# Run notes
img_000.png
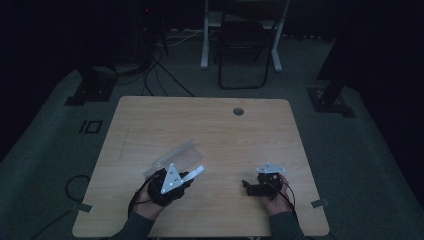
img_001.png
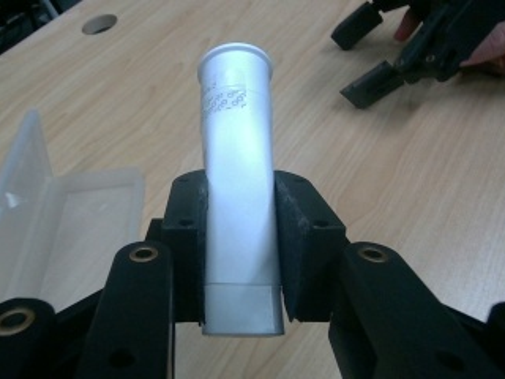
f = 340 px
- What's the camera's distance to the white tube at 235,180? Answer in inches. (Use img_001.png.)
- 3.9 inches.
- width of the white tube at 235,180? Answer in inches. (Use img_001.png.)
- 0.7 inches.
